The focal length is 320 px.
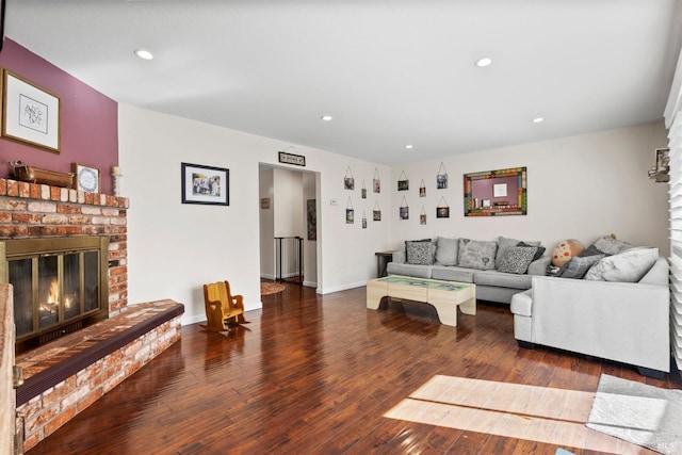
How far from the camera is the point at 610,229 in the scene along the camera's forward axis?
4566 millimetres

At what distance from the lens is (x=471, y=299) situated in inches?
161

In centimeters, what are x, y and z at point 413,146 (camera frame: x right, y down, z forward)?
(121, -134, 532)

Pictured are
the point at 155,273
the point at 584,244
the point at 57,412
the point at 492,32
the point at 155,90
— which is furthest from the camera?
the point at 584,244

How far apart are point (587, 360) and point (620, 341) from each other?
1.06 ft

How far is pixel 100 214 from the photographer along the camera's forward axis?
2.89m

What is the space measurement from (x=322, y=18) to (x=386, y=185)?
16.5ft

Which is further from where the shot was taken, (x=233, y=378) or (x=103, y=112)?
(x=103, y=112)

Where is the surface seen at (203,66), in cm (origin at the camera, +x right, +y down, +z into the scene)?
(-112, -131, 262)

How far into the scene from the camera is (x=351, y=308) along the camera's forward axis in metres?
4.55

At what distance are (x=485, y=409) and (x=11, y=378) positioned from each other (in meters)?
2.26

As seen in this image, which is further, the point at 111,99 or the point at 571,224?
the point at 571,224

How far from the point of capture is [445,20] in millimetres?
2084

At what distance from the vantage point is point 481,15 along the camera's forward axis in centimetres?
203

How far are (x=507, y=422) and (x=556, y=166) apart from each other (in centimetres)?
440

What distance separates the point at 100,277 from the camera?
2814 mm

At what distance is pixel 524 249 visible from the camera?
15.6 ft

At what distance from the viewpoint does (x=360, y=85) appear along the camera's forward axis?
302 cm

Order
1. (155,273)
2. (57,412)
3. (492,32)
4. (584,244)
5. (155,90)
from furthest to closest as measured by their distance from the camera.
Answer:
(584,244) > (155,273) > (155,90) > (492,32) > (57,412)

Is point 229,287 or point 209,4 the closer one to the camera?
point 209,4

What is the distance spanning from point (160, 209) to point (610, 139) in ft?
19.7

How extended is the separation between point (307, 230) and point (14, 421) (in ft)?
20.4

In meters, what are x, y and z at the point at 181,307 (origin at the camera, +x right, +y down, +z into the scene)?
(-1.61, 0.81, 3.25)
